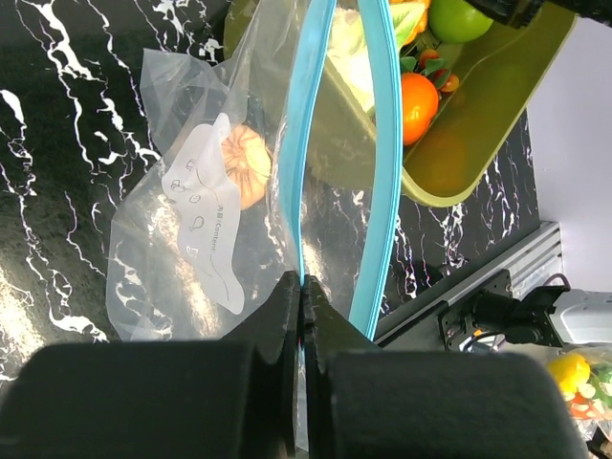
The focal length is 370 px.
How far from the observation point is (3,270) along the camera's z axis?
0.302 meters

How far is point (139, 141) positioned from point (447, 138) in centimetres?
33.3

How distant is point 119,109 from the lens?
0.337 meters

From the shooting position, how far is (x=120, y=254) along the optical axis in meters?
0.348

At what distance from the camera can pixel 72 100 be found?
1.043ft

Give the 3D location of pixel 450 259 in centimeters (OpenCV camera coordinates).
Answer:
(23.5, 4.4, 61.1)

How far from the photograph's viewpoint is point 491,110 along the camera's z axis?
41.6 cm

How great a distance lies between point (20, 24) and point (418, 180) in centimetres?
38.8

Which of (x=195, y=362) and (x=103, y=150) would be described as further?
(x=103, y=150)

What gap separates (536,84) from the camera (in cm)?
39.7

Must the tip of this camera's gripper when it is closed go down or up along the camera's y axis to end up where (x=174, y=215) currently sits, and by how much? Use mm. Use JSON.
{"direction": "up", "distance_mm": 36}

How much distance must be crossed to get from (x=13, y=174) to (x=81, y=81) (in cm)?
9.6

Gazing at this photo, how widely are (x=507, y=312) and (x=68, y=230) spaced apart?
60.1 centimetres

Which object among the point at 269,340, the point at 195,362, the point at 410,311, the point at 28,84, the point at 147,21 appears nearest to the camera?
the point at 195,362

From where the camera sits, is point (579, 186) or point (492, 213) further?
point (579, 186)

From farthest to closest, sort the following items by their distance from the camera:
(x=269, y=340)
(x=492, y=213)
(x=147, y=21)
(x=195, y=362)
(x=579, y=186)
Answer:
(x=579, y=186)
(x=492, y=213)
(x=147, y=21)
(x=269, y=340)
(x=195, y=362)

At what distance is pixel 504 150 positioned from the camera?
26.21 inches

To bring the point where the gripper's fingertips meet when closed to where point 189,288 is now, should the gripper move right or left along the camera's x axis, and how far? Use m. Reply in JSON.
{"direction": "left", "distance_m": 0.114}

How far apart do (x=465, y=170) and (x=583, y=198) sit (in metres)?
0.528

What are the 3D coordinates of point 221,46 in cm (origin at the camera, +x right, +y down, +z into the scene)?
(-8.9, -19.3, 38.2)

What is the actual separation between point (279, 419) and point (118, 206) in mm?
335

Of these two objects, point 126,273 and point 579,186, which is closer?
point 126,273

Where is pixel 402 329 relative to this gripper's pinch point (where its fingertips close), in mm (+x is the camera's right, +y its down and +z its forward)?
(145, 126, 413)

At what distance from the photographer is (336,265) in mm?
480

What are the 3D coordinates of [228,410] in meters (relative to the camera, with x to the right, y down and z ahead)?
(-0.007, 0.015, 0.032)

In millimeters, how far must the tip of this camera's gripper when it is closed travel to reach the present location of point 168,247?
251

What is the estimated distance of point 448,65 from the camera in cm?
50.3
